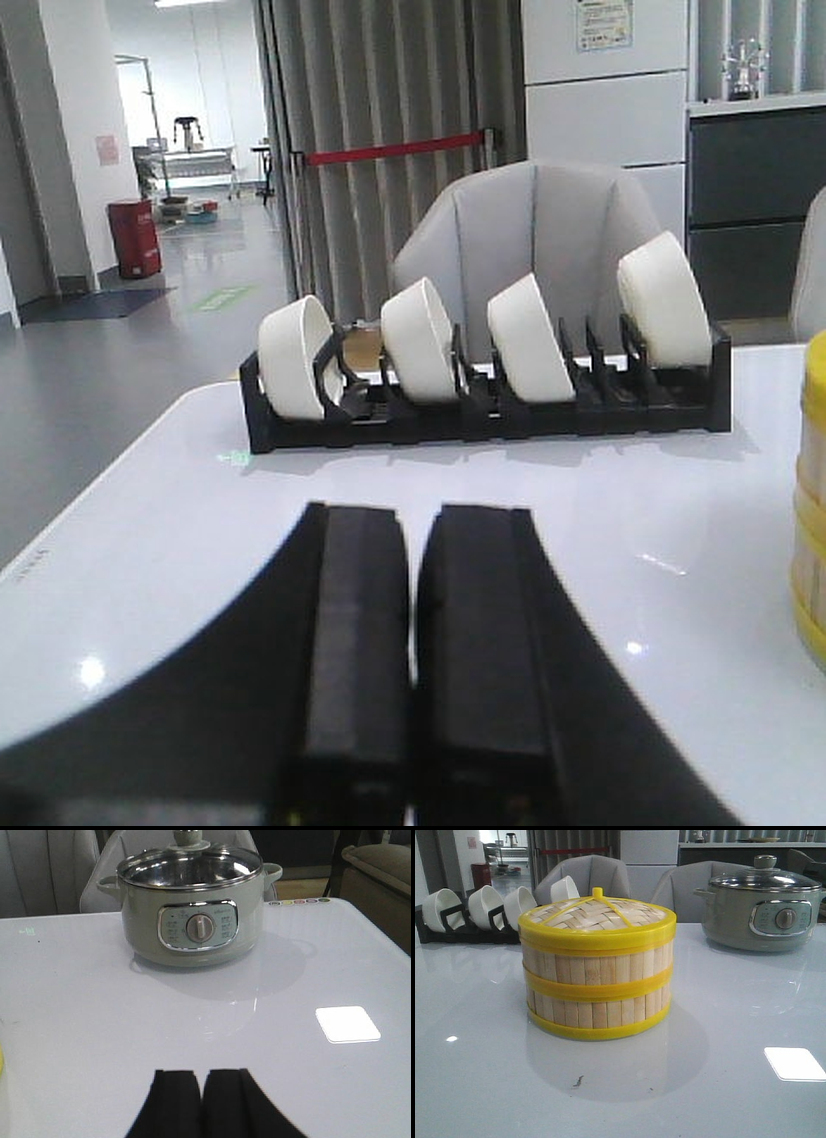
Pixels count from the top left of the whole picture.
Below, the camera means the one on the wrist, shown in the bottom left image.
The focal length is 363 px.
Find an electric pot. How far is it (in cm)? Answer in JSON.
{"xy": [194, 907], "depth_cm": 51.7}
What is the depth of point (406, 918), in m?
1.226
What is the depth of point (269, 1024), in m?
0.475
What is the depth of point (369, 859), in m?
1.445
